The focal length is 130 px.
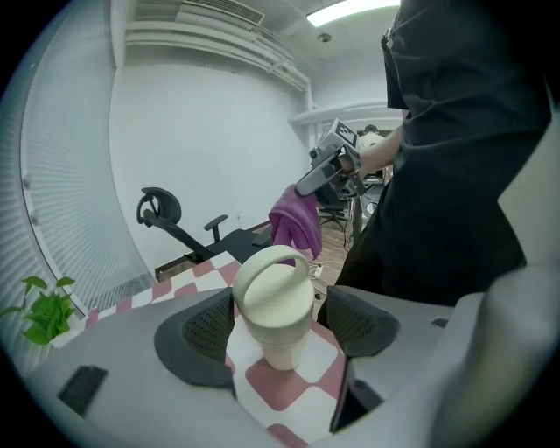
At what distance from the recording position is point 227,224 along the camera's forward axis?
188.4 cm

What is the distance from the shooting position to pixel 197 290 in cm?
28.6

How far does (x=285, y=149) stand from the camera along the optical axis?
231.6 centimetres

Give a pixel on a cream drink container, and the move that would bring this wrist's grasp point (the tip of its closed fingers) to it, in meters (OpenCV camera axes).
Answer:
[273,311], offset (-0.013, 0.005, -0.032)

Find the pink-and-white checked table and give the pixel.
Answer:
(280, 386)

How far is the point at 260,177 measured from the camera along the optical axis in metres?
2.089

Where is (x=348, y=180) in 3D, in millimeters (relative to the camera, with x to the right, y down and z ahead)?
(133, -84, 240)

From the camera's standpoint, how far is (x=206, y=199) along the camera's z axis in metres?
1.570

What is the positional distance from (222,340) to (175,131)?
72.52 inches

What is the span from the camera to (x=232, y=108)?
4.724ft

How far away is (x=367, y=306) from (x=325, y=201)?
24.2 centimetres

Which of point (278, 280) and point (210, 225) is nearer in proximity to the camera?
point (278, 280)

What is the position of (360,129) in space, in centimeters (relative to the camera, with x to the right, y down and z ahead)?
(150.0, -180.0, 199.0)

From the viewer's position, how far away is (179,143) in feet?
3.694

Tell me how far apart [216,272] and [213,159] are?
5.373 ft

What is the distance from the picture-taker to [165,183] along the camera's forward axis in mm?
1138

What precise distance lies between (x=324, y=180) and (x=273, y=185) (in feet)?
7.270

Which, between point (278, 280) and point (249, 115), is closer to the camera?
point (278, 280)

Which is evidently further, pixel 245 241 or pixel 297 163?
pixel 297 163
